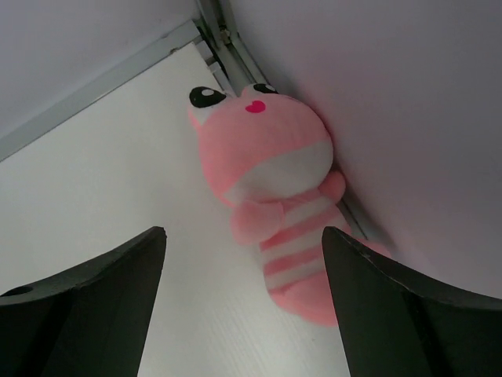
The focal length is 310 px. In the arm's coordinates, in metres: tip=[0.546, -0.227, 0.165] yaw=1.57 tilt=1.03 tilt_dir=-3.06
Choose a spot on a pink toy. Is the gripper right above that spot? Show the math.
Pink toy: at (265, 147)
Going straight down, the gripper lands at: (254, 234)
Offset right in the image ≈ 0.008 m
Offset up in the image ≈ 0.057 m
Image right, in the arm's axes = (cos(yaw), sin(yaw)) = (cos(1.57), sin(1.57)) = (0.001, 1.000)
Image up, in the arm's axes = (-sin(yaw), cos(yaw)) = (-1.000, 0.001)
Move = offset right × image right + offset up × image up = 0.008 × (0.001, 1.000) + 0.057 × (-1.000, 0.001) = (-0.057, 0.008) m
Goal = tip + move = (0.546, -0.227) + (-0.057, 0.008) = (0.489, -0.219) m
Distance to move = √((-0.057)² + 0.008²) = 0.058 m
Lined up (within 0.02 m)? 0.058 ≥ 0.02, so no
